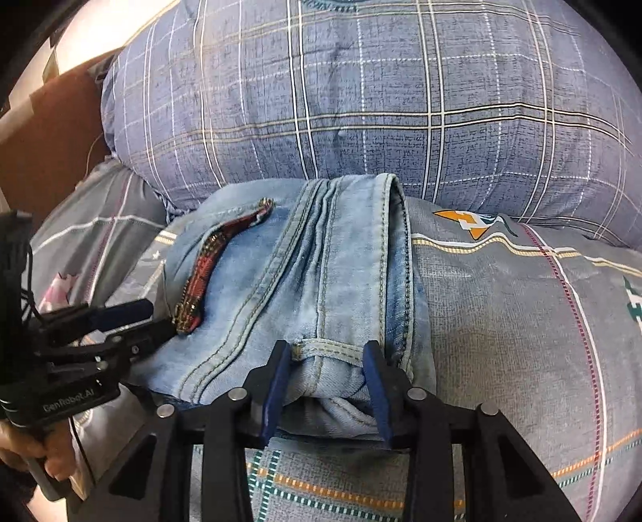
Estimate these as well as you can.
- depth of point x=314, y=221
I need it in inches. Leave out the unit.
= 6.5
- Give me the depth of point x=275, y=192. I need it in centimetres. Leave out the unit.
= 19.2
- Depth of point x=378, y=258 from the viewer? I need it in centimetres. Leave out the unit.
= 13.6
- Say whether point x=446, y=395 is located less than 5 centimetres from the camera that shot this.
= nope
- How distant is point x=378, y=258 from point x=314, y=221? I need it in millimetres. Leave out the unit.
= 55
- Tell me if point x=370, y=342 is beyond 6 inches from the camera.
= nope
